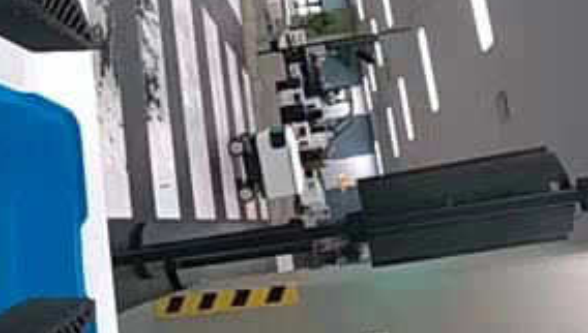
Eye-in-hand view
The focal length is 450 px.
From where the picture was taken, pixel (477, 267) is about 7.6 ft away.
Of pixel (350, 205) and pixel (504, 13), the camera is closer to pixel (504, 13).
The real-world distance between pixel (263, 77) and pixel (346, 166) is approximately 8.3 ft.
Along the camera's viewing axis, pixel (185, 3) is 13.0 ft out.
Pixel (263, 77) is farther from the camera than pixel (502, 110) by 9.5 ft.
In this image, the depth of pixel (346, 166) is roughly 28.7 ft.
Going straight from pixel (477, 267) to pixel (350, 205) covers 21.7 ft.
